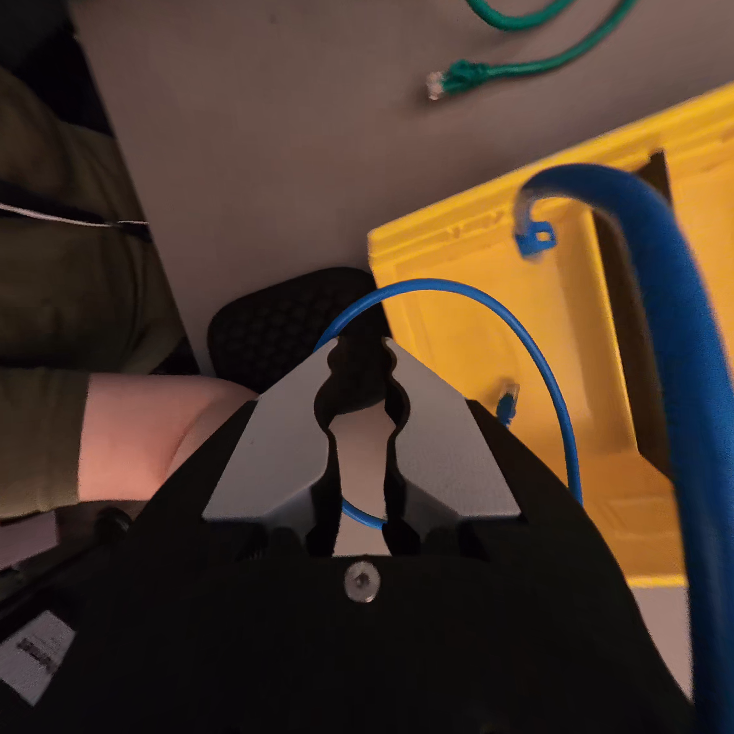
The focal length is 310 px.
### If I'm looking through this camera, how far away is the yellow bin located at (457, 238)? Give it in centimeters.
19.0 cm

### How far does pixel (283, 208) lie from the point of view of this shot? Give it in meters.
0.269 m

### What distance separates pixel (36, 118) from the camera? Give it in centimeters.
28.5 cm

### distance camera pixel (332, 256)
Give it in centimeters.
26.9 cm

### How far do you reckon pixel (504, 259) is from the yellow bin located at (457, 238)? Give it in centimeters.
6.7 cm

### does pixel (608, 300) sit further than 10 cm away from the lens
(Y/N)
Y

